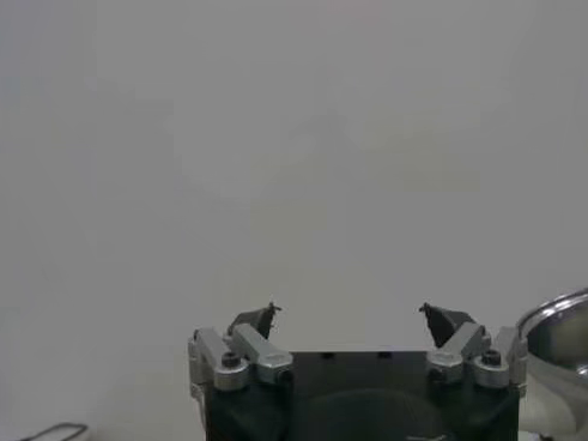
How much distance lies between the surface at (192, 424) and the surface at (108, 118), point to point?

51.1cm.

Distance, the surface at (576, 357) to the surface at (410, 61)?

46.6cm.

The surface at (576, 357) is how far from the camera?

35.0cm.

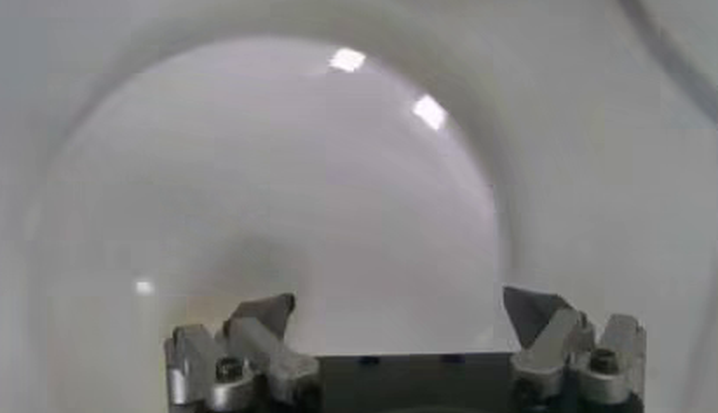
How much distance lies between the surface at (82, 190) and the surface at (79, 131), point to point?

3.8cm.

Distance, the surface at (457, 366) to the surface at (438, 155)?

25.8cm.

The surface at (82, 190) is how far from the camera?

37.2cm.

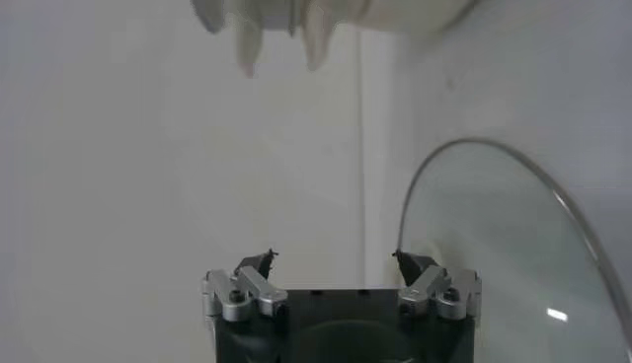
How much distance lies between the surface at (415, 53) and the surface at (306, 105), point to point?

26.4cm.

Distance, the surface at (209, 224) to the surface at (542, 329)?

50.3cm.

The surface at (69, 227) is how far from the camera?

53.6cm.

